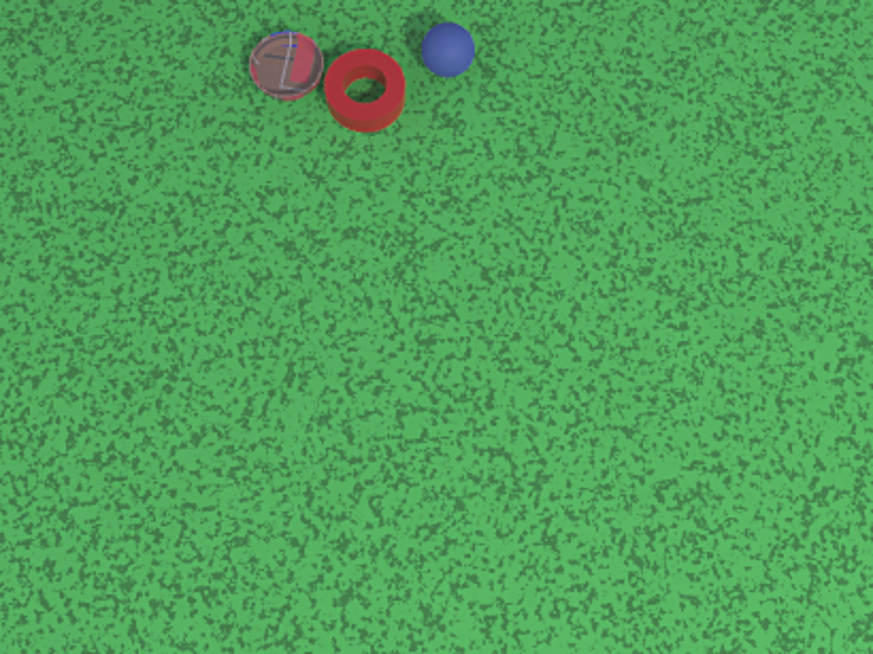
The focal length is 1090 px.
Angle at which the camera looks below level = 73°
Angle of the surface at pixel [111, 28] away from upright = 90°
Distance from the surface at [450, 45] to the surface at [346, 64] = 7.9 centimeters
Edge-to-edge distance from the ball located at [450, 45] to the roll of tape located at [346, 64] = 1.8 centimeters
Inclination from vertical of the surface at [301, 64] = 89°
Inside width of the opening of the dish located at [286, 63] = 5.2 centimeters
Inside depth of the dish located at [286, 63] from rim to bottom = 1.1 centimeters
